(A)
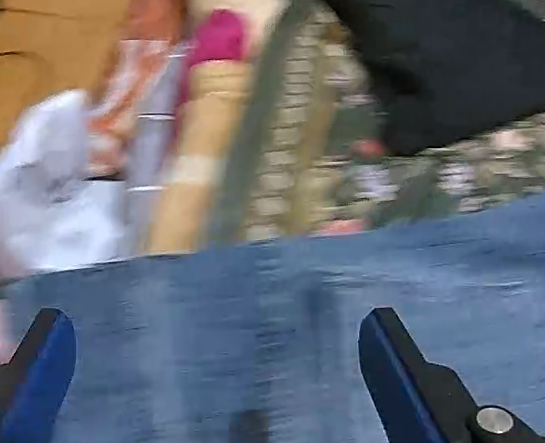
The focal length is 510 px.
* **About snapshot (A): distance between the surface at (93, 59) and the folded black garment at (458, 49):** 12.3 inches
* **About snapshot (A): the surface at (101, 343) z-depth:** 7.8 inches
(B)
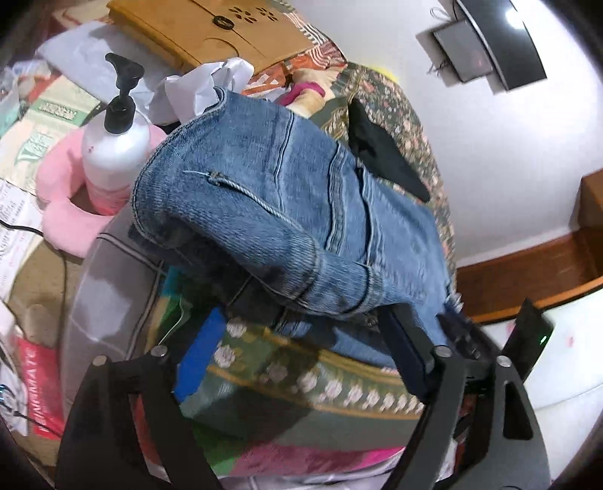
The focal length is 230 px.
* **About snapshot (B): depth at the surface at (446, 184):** 65.6 inches
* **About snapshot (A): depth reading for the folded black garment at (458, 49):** 16.3 inches
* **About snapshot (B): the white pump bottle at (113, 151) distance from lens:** 5.1 inches
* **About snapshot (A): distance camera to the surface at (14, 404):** 2.9 inches
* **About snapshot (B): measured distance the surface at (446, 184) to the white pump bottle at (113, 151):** 83.2 inches
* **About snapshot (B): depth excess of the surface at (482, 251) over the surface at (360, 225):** 75.4 inches
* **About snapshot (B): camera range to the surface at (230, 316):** 4.2 inches
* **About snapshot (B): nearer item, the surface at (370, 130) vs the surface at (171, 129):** The surface at (171, 129)
